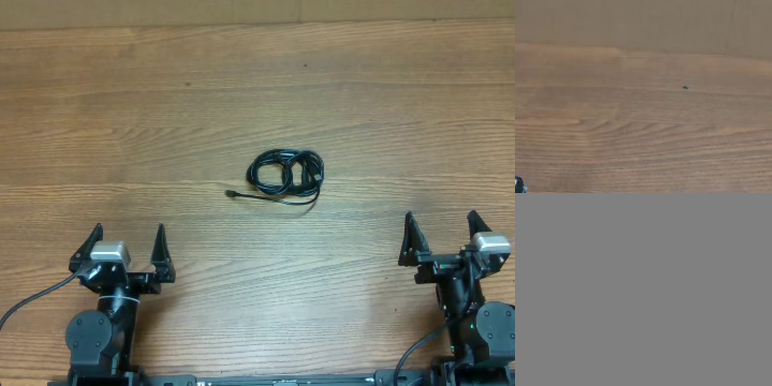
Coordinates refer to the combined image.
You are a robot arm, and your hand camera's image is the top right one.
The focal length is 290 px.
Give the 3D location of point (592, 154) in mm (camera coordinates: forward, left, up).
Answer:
(349, 57, -67)

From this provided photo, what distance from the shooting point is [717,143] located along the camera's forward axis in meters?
0.370

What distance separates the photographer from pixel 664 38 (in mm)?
607

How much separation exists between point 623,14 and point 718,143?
0.340 metres

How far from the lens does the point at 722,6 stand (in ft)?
1.865

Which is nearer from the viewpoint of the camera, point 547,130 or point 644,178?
point 644,178

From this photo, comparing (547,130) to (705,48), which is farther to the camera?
(705,48)

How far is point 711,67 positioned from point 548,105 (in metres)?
0.303

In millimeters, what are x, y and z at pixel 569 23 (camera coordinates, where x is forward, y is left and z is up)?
(603, 146, 146)

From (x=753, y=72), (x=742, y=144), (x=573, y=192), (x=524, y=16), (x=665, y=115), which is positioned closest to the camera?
(x=573, y=192)

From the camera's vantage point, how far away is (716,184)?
1.028 ft

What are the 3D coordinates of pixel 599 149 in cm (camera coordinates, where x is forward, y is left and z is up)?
(35.7, 5.1, -6.2)

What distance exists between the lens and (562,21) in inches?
23.63

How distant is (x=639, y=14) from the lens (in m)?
0.585

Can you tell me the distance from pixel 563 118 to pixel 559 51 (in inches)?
8.95

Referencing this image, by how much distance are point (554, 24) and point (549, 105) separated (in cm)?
23.8

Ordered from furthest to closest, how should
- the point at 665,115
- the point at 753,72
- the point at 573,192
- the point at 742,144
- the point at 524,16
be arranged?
the point at 524,16 > the point at 753,72 > the point at 665,115 > the point at 742,144 > the point at 573,192

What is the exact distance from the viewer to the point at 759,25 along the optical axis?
583 mm

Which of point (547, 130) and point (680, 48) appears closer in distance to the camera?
point (547, 130)

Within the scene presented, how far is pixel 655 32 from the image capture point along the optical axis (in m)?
0.602

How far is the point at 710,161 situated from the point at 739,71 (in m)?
0.264

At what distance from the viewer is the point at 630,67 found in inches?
21.54

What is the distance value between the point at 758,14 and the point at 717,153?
0.352 m
